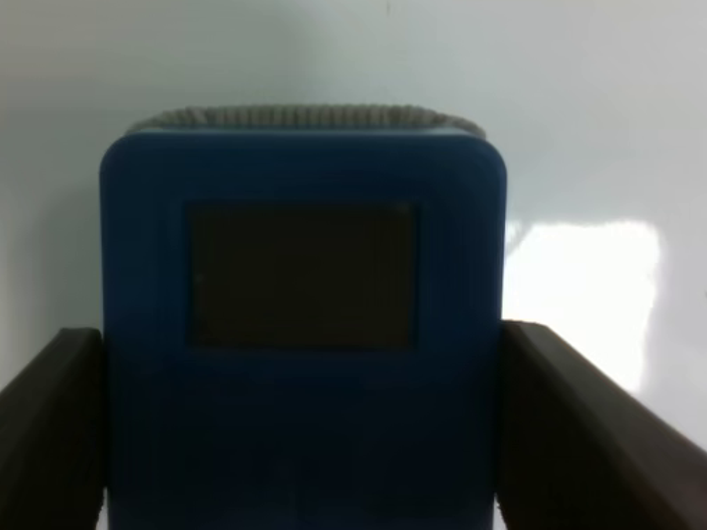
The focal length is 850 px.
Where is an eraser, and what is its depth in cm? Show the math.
Pixel: (302, 278)
Endpoints: (105, 319), (500, 319)
Apparent span = 500 - 105 = 395 px
True span: about 5.6 cm
Distance from the camera = focal length * true span / apparent span = 850 * 5.6 / 395 = 12.1 cm
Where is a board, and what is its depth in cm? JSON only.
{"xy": [248, 0], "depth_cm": 17.6}
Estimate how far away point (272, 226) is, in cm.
11.9
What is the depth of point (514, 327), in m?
0.115
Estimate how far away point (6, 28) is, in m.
0.174
